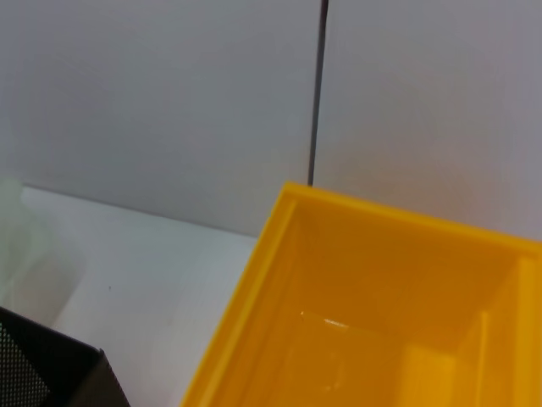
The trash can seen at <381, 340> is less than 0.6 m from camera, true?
Yes

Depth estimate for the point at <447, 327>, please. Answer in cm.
33.0

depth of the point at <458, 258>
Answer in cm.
28.6

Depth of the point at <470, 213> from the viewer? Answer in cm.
33.7

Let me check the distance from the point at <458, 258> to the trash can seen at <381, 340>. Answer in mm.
99

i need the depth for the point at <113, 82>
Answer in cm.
34.1

